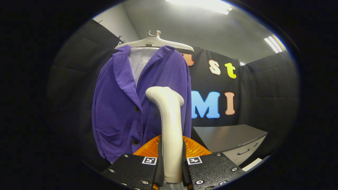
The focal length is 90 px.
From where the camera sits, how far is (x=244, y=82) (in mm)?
868

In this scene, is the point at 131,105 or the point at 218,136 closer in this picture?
the point at 131,105

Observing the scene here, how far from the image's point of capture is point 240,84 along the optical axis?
90.7 centimetres

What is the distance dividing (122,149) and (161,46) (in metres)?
0.454

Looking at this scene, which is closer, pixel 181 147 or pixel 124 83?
pixel 181 147

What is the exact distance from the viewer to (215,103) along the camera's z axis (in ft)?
2.712

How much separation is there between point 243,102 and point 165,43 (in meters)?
1.143

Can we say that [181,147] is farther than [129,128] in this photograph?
No

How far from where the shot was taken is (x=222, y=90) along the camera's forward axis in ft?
2.825

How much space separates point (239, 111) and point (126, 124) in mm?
1182

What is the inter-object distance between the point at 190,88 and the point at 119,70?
0.842 feet

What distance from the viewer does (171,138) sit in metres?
0.105

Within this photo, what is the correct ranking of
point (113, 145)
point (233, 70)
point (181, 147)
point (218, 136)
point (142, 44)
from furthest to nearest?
point (233, 70) → point (218, 136) → point (142, 44) → point (113, 145) → point (181, 147)

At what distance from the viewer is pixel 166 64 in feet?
0.868

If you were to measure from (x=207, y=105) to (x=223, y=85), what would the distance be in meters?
0.363

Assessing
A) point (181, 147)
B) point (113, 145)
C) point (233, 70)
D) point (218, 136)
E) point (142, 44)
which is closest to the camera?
point (181, 147)

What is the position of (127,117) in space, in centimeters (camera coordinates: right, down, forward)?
(-13.7, 6.9, 23.9)

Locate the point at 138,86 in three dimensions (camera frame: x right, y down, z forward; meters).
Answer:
(-0.102, -0.042, 0.250)

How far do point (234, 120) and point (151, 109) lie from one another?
1039mm

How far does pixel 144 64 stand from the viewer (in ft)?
0.912

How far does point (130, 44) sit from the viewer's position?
0.987ft

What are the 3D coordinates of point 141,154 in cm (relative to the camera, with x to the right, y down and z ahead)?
(-3.5, 7.4, 7.5)

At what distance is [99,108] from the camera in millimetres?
233
